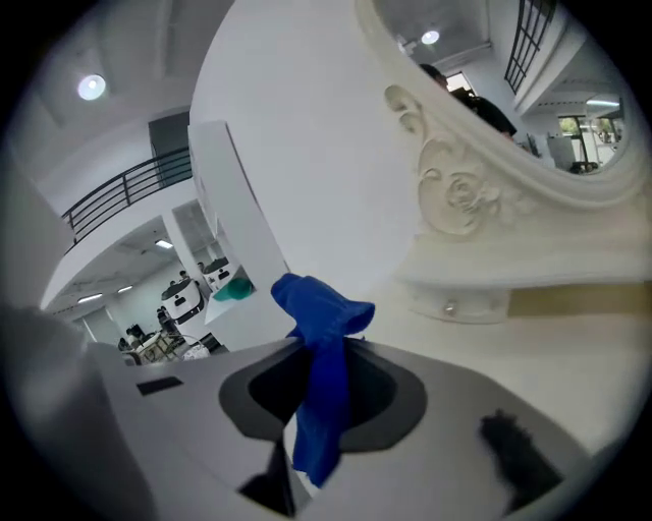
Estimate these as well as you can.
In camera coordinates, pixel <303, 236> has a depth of 26.8 inches.
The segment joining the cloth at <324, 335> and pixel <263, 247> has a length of 35.4 inches.
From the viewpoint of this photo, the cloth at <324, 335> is 3.4 inches away.
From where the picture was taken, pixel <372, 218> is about 15.4 inches away.
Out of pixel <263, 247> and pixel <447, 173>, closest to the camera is pixel <447, 173>.
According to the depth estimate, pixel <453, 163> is 7.3 inches from the camera.
